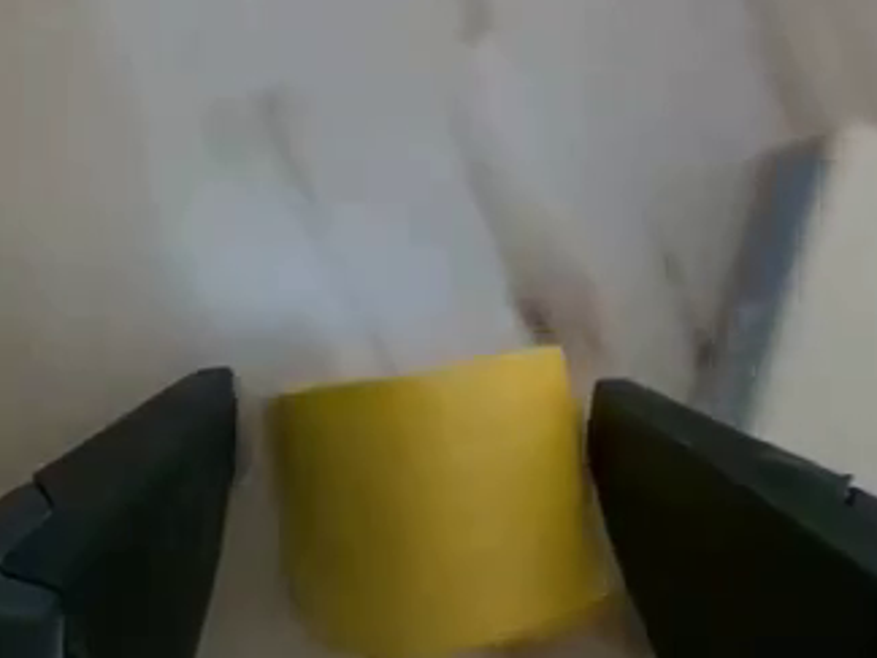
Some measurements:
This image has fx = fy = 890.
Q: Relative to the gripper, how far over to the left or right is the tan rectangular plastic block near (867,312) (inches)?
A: 2.2 in right
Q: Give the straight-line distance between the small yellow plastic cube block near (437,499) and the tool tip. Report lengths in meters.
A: about 0.017 m
